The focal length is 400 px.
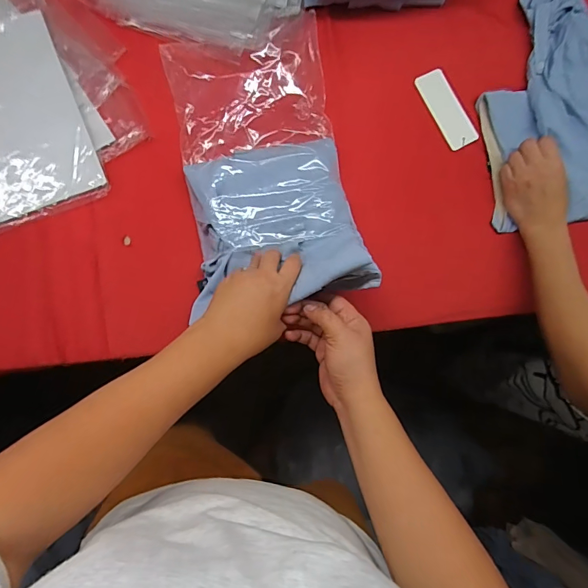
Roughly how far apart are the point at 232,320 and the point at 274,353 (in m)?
0.874

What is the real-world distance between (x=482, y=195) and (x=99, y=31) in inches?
23.10

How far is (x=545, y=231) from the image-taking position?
1.769 ft

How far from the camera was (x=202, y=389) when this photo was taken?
1.267 feet

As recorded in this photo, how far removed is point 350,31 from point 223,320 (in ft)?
1.563

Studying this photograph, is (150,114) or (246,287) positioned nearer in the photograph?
(246,287)

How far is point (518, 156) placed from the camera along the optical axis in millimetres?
557

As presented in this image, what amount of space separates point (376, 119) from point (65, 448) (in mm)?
550

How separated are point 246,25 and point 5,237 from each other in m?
0.434

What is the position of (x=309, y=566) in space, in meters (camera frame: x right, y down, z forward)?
(0.010, 0.181, 0.264)

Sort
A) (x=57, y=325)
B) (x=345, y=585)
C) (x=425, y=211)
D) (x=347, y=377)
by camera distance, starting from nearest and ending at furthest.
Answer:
(x=345, y=585) → (x=347, y=377) → (x=57, y=325) → (x=425, y=211)

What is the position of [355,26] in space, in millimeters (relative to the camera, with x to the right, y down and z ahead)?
(90, -393, 586)

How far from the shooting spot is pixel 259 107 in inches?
19.81

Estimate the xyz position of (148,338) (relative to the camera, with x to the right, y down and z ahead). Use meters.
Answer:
(-0.196, 0.060, 0.535)

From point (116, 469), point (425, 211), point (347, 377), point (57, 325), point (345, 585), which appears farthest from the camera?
point (425, 211)

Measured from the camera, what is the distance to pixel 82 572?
0.712ft

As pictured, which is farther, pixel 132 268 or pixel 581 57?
pixel 581 57

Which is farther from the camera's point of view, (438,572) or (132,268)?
(132,268)

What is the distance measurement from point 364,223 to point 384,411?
280mm

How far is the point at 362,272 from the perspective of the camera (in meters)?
0.451

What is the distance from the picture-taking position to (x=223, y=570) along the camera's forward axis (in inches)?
9.55

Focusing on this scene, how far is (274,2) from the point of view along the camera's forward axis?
22.57 inches

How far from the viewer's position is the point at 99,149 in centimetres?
53.3
